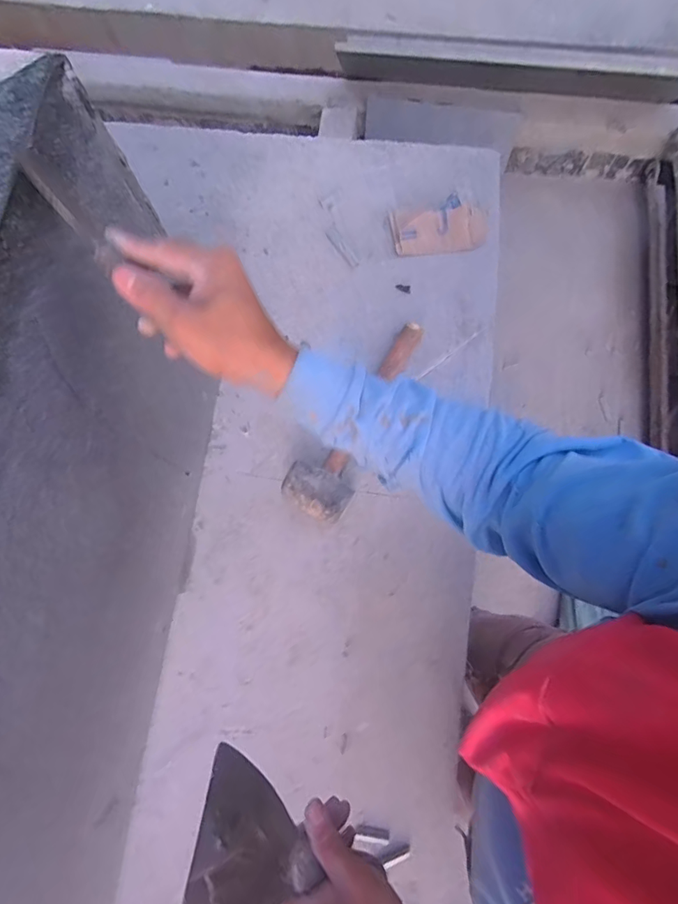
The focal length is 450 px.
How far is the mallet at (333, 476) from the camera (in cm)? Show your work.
Edges: (412, 322), (313, 518)
True size ≈ 32.4 cm
Size in pixels = sqrt((412 - 313)^2 + (518 - 322)^2) = 220 px
Distance = focal length * true size / size in pixels = 450 * 32.4 / 220 = 66.3 cm
